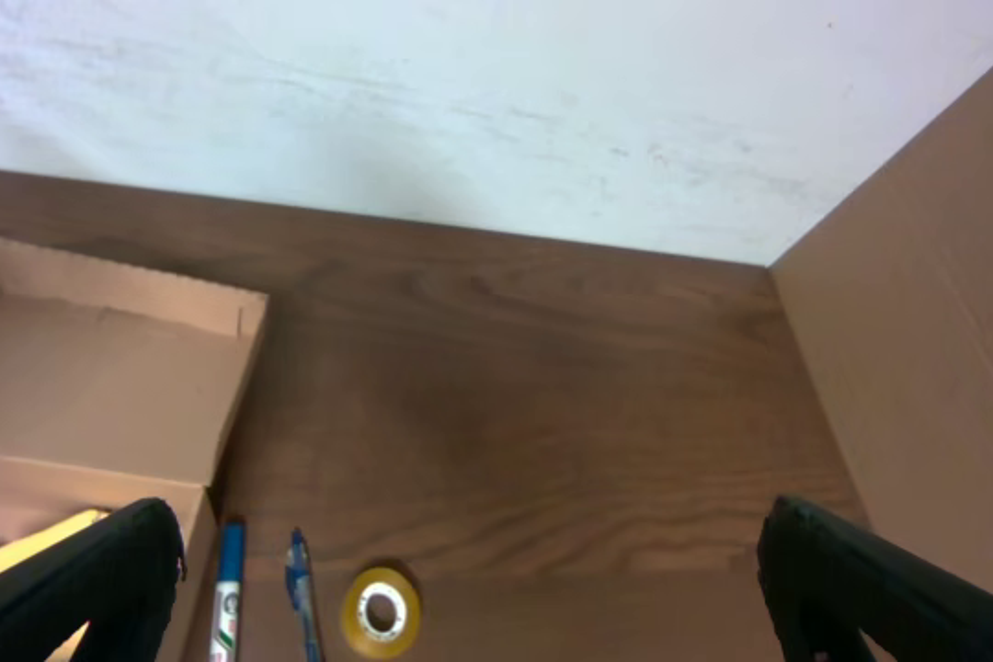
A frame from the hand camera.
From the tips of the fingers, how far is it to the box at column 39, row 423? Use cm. Roughly 36.4 cm.
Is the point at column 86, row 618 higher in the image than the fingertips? No.
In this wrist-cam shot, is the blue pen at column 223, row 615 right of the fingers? no
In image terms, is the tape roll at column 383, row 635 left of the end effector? yes
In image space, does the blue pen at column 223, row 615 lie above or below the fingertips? In the photo, the blue pen at column 223, row 615 is below the fingertips.
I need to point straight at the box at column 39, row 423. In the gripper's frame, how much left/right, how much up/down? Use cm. It's 25.6 cm to the left and 12.8 cm down.
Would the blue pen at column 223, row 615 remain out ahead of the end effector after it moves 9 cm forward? yes
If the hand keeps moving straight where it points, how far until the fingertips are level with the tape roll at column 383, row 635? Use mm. I'd say 211 mm.
